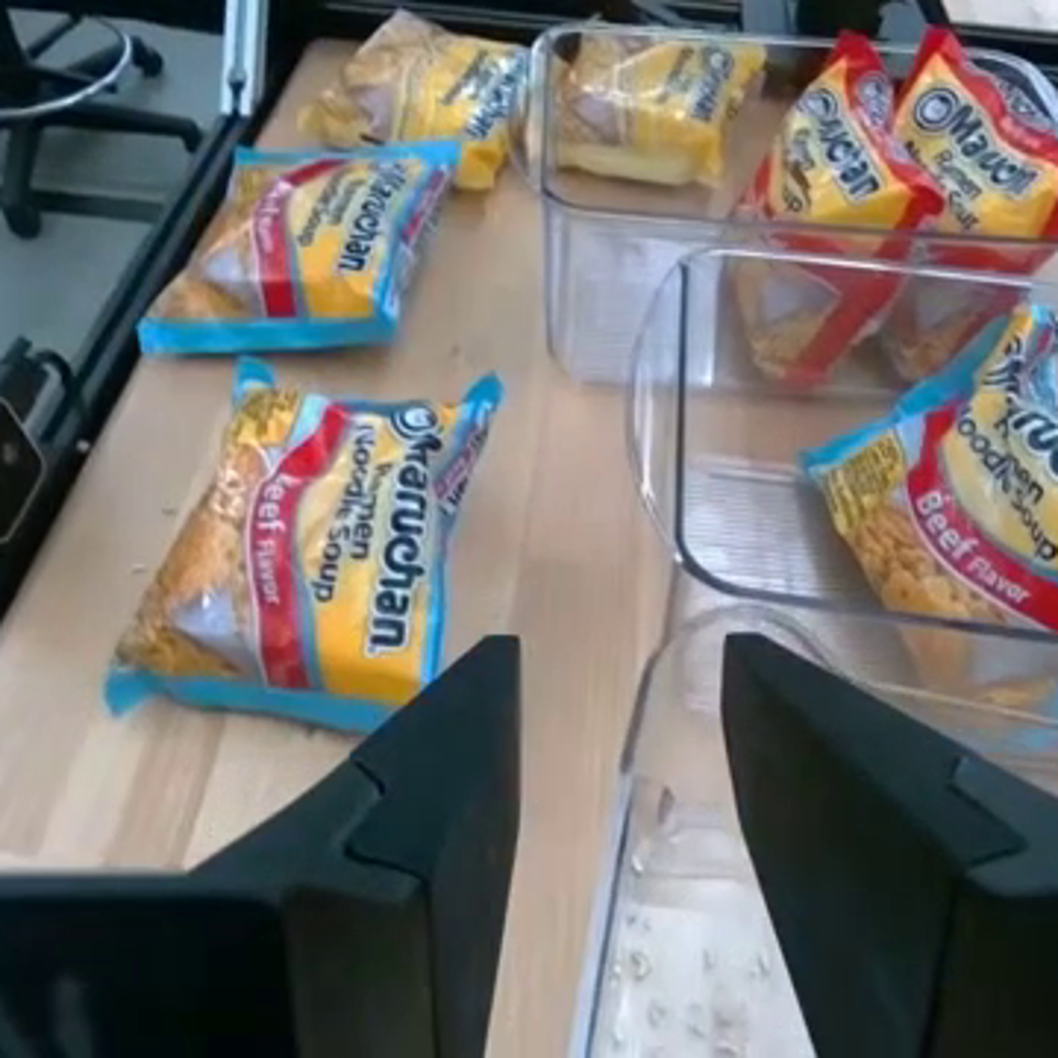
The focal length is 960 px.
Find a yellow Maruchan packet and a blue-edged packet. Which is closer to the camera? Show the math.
Yellow Maruchan packet: pixel (430, 83), depth ≈ 53.7 cm
Blue-edged packet: pixel (292, 277), depth ≈ 42.7 cm
Comparison: 42.7 < 53.7
Closer: blue-edged packet
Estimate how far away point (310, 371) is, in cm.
44.5
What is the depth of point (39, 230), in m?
1.84
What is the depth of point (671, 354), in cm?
31.9
